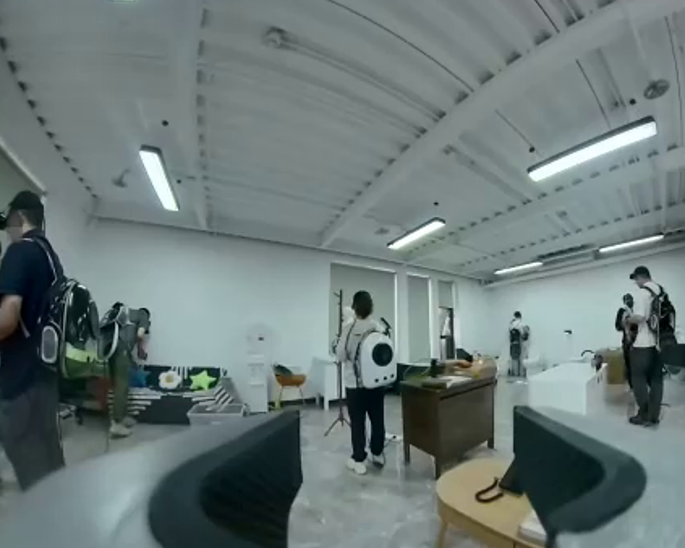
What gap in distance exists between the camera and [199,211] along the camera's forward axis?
3.088 meters

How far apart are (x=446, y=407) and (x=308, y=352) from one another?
2.705 meters

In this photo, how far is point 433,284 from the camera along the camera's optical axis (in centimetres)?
527.2

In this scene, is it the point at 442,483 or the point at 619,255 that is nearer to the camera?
the point at 442,483

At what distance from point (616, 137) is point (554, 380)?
8.145ft

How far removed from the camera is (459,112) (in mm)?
1476

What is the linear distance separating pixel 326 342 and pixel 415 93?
3.614 meters

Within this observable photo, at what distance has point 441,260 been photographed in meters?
4.963

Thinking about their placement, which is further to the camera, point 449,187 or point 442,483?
point 449,187

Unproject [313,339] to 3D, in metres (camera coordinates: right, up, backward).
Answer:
(-0.495, -1.056, -3.974)

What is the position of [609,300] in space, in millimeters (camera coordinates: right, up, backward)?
(4994, -438, -2878)

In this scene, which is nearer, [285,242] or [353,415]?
[353,415]

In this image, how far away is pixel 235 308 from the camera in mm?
3627

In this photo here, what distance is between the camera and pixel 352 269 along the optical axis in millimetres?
4692

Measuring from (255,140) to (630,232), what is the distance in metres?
5.628

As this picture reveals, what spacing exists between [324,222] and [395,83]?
2427mm

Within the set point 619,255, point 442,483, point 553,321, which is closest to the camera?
point 442,483

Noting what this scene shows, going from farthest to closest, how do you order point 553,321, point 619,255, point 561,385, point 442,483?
1. point 553,321
2. point 619,255
3. point 561,385
4. point 442,483

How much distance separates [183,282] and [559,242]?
20.191ft

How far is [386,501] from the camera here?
1223mm

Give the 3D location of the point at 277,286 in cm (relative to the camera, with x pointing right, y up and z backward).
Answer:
(-103.0, -18.5, -396.7)

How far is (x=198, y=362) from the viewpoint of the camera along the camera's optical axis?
324.9 cm

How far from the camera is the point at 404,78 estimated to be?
1.399 meters
